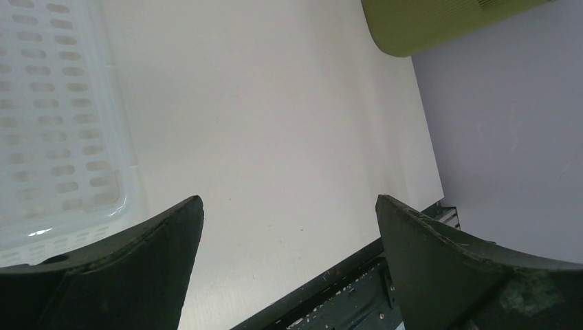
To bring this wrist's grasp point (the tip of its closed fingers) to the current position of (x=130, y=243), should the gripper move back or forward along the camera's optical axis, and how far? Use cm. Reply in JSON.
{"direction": "back", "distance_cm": 6.3}

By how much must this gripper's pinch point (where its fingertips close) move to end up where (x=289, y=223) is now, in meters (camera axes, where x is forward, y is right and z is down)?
(0.248, -0.004, 0.060)

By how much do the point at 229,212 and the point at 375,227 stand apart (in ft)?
0.97

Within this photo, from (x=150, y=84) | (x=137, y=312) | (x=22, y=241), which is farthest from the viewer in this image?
(x=150, y=84)

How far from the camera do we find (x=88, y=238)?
187mm

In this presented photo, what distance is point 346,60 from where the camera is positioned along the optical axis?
0.56 m

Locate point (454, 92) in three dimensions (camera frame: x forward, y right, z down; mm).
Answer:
(758, 416, -190)

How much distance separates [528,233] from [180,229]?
83.7 centimetres

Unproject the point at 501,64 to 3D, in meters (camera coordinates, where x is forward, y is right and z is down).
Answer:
(0.678, 0.483, -0.236)

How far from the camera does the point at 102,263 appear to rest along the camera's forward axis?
0.07 m

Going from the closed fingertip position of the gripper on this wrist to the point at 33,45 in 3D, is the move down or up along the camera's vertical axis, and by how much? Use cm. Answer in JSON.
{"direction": "up", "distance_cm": 8.4}

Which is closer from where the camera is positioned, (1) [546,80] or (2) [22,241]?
(2) [22,241]

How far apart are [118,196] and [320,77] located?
389 mm

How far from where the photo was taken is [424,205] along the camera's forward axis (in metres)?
0.68

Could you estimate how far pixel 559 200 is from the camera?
2.098 feet

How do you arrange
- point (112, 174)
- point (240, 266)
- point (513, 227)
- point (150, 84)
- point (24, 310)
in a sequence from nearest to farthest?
point (24, 310), point (112, 174), point (150, 84), point (240, 266), point (513, 227)

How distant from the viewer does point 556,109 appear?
2.043 ft

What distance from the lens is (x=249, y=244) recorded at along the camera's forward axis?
0.35 m

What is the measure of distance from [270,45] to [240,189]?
217 millimetres

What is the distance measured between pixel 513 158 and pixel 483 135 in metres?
0.08

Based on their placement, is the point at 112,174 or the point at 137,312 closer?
the point at 137,312

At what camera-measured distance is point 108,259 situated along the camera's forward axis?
2.89 inches

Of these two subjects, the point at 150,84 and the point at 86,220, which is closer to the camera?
the point at 86,220

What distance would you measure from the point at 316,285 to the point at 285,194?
0.452 ft

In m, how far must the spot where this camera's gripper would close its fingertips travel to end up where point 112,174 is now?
0.11

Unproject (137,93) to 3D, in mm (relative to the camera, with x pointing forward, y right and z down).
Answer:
(293, -155, -72)

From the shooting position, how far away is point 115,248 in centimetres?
8.3
